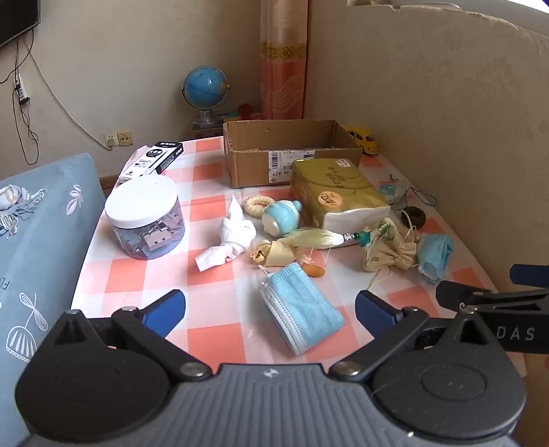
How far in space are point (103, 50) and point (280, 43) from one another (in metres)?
0.909

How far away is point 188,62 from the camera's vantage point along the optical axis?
3.550 feet

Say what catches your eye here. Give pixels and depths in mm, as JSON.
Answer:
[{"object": "folded blue face mask", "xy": [302, 310], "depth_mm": 232}, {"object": "checked tablecloth", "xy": [210, 332], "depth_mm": 240}]

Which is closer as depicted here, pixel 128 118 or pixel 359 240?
pixel 359 240

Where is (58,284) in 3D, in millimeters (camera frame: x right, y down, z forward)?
(-613, 170, 538)

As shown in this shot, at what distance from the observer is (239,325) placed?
0.811 feet

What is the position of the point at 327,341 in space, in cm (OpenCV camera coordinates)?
(5.3, 11.5, 23.6)

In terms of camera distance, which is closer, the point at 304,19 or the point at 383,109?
the point at 383,109

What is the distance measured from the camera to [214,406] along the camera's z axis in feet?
0.152

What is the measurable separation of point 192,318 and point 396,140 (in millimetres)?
513

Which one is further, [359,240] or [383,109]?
[383,109]

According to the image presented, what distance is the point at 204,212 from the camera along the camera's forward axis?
38.1 centimetres

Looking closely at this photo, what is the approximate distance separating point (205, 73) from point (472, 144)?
1070 millimetres

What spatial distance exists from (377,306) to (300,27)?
3.303 feet

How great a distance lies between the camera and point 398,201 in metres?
0.398

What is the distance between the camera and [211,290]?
0.915 feet

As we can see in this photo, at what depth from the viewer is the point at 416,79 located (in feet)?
1.304

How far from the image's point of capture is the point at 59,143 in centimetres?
108.8
